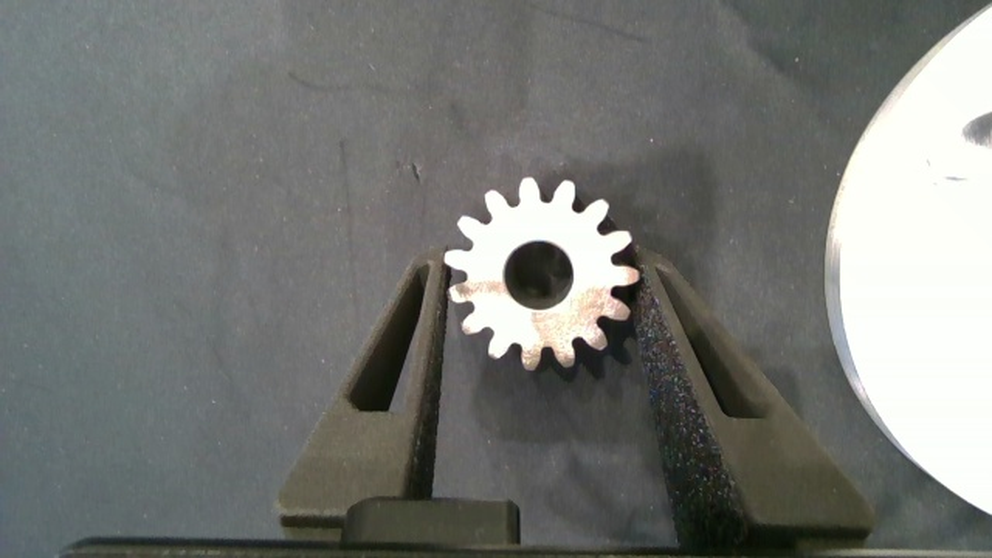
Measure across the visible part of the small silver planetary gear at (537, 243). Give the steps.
Actual size ~ 3.8 cm
Edge pixels: (529, 178), (552, 348)
Size in pixels = sqrt((552 - 529)**2 + (348 - 178)**2) = 172 px
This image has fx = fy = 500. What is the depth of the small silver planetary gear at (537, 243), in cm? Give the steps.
Distance = focal length * actual size / size in pixels = 500 * 3.8 / 172 = 11.0 cm
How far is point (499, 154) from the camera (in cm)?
13.1
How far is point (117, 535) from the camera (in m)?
0.16
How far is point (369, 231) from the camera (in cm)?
13.7
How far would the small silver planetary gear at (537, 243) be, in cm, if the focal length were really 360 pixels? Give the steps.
Distance = focal length * actual size / size in pixels = 360 * 3.8 / 172 = 8.0 cm
